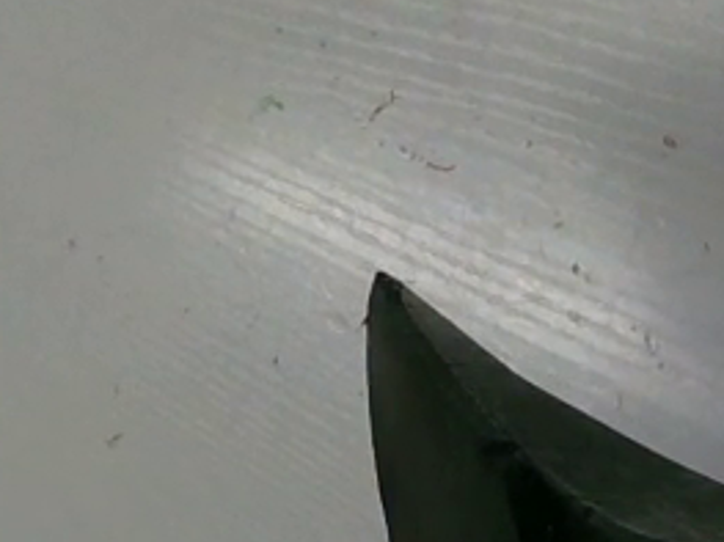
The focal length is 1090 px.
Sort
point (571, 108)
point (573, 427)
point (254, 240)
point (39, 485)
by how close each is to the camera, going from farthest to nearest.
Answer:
point (39, 485) → point (254, 240) → point (571, 108) → point (573, 427)

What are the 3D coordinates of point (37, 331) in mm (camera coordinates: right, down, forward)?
(-96, 18, 314)

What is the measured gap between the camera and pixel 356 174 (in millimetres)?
252

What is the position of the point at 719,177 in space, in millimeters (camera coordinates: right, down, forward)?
(66, -18, 213)

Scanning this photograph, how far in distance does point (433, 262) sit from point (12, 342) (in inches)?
5.68

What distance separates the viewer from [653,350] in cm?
22.5

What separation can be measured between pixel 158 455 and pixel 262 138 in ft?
0.307

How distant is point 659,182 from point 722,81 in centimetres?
2.2

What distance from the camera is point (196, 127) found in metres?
0.274

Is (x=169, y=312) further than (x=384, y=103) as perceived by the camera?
Yes

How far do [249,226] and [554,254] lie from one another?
0.078m

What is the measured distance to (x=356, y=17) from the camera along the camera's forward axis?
0.247 meters

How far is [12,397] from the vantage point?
323 millimetres

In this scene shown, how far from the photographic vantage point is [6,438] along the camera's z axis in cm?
32.6

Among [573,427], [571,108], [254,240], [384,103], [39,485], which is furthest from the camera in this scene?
[39,485]

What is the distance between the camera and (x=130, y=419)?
299mm

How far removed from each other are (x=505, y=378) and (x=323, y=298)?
152 mm

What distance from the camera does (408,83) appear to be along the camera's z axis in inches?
9.55

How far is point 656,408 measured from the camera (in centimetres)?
22.6

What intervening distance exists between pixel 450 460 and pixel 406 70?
6.08 inches

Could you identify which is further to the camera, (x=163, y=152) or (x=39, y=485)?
(x=39, y=485)

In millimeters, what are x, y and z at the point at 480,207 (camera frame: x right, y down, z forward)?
(25, -14, 238)

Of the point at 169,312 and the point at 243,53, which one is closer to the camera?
the point at 243,53
